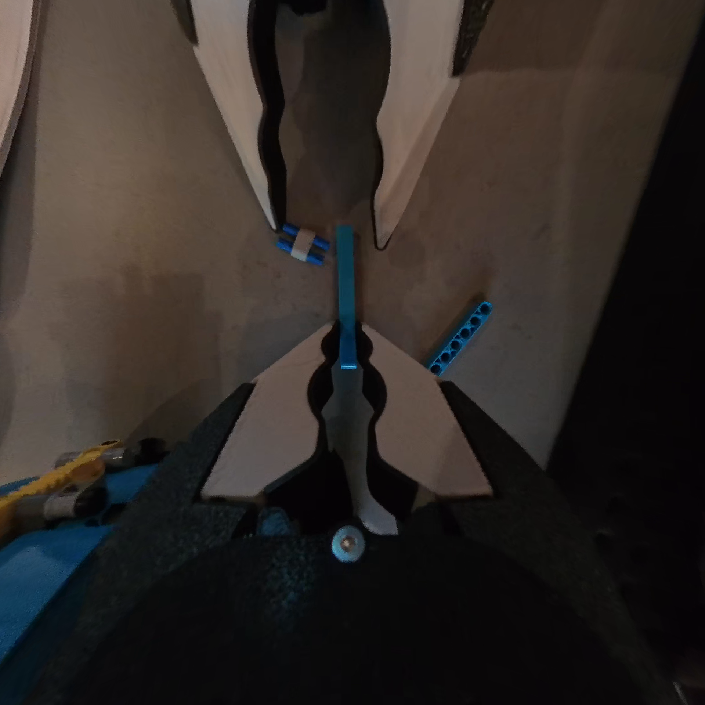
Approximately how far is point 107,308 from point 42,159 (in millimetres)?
72

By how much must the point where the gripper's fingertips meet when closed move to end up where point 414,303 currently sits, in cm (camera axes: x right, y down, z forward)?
(3.3, -1.2, 0.5)

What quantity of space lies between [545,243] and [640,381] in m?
0.086

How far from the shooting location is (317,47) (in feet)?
0.468

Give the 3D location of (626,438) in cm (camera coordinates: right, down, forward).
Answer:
(14.2, 4.4, 15.3)

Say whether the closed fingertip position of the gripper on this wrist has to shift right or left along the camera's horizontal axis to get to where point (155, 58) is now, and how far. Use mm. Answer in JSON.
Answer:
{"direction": "left", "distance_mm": 91}

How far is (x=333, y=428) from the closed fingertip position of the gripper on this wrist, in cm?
5.7

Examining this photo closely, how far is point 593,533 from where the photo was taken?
0.155m

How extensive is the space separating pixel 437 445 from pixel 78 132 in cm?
20.4

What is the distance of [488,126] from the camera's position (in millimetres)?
152

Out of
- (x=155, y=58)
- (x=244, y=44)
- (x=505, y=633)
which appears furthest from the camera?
(x=155, y=58)

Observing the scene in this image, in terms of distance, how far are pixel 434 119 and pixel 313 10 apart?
0.108 meters

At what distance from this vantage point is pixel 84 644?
43 mm

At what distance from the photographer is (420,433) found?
0.077m

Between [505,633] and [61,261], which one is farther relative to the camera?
[61,261]

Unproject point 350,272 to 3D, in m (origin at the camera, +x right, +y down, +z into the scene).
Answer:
(-0.001, -0.039, 0.146)

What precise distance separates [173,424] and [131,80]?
16.4 centimetres

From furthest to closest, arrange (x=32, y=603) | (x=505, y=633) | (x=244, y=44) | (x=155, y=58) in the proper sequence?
(x=155, y=58), (x=244, y=44), (x=32, y=603), (x=505, y=633)

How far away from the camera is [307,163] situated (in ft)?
0.483

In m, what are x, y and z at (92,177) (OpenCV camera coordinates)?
(-0.123, -0.083, 0.140)

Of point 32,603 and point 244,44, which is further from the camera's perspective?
point 244,44

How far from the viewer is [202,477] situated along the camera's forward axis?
6.6cm

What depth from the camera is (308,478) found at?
69mm

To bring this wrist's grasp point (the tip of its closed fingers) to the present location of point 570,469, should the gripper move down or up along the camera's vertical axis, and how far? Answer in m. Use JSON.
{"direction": "down", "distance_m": 0.078}

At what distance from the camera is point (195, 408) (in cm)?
15.3

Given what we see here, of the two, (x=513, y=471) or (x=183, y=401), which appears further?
(x=183, y=401)

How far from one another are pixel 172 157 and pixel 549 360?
221mm
